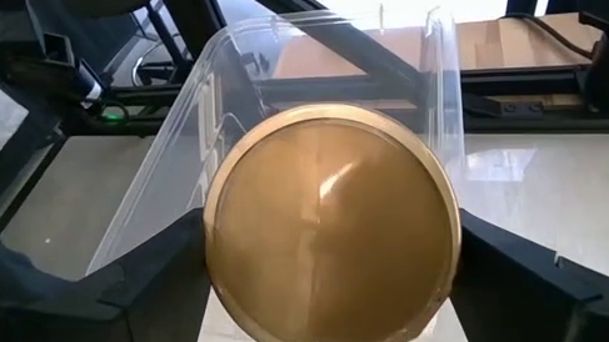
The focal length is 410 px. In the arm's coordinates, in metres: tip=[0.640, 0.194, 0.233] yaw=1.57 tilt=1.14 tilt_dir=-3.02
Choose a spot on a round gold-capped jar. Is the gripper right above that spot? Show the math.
Round gold-capped jar: pixel (333, 252)
Where the gripper would land: (328, 222)
Offset right in the picture: about 0.002 m
Offset up in the picture: about -0.014 m
Picture right, in the arm's axes = (cos(yaw), sin(yaw)) = (cos(1.57), sin(1.57)) = (0.001, 1.000)
Picture up, in the arm's axes = (-sin(yaw), cos(yaw)) = (-1.000, 0.001)
Move = offset right * picture right + offset up * picture up = 0.002 * (0.001, 1.000) + (-0.014) * (-1.000, 0.001) = (0.014, 0.002) m
Goal = tip + move = (0.640, 0.194) + (0.014, 0.002) = (0.654, 0.196) m
Length of the move = sqrt(0.014^2 + 0.002^2) = 0.014 m
Lined up (within 0.02 m)? 0.014 < 0.02, so yes
